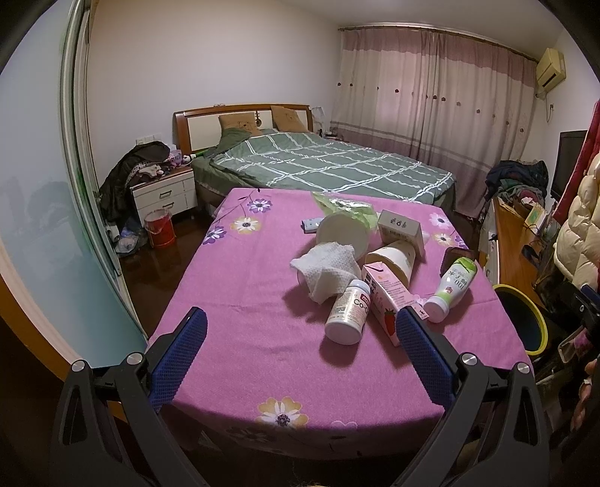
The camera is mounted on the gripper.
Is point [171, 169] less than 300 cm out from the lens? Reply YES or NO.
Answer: YES
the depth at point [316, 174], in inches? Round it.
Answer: 58 in
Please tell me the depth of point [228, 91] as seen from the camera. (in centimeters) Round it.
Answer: 204 cm
